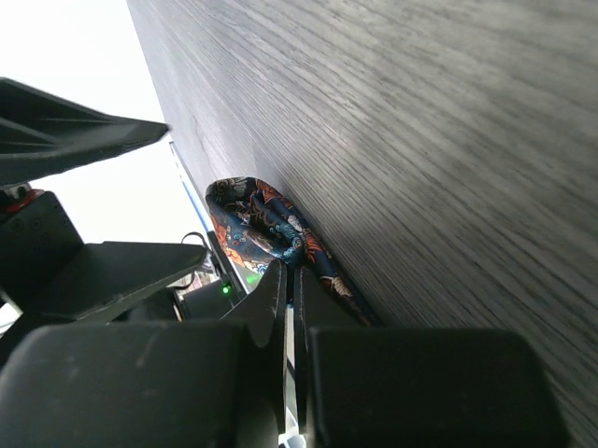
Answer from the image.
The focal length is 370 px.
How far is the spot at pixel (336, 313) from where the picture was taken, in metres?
Measured from the camera, the spot at pixel (336, 313) is 0.089 metres away.
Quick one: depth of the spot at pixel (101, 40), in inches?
The estimated depth of the spot at pixel (101, 40) from the camera is 18.6 inches.
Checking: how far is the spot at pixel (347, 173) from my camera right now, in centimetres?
The depth of the spot at pixel (347, 173) is 10.3 centimetres.
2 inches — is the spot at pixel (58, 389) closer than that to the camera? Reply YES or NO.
YES
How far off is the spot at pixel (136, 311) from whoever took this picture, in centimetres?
The distance between the lens and the spot at pixel (136, 311) is 40.2 centimetres.
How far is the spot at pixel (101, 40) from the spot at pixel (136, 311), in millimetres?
From the spot at pixel (101, 40) to the spot at pixel (136, 311) it is 352 millimetres.
